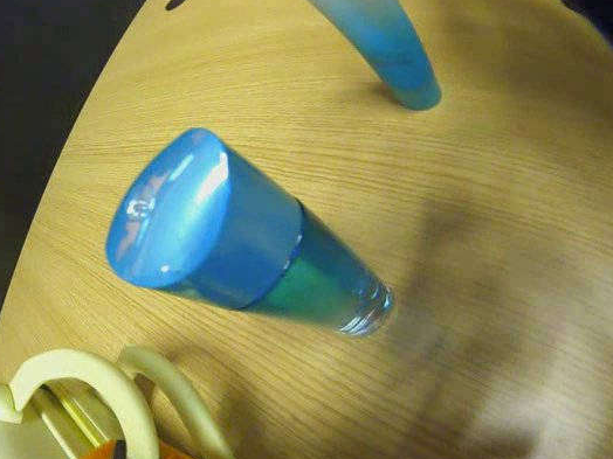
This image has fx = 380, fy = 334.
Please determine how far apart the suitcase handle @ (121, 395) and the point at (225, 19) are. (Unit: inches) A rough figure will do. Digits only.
19
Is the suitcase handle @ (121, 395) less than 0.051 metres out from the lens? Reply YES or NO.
NO
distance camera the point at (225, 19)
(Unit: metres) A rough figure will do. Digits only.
0.42
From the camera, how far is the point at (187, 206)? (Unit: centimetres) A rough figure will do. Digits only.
8
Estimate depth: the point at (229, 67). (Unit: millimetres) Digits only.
373
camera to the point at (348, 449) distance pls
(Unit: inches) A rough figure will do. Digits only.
7
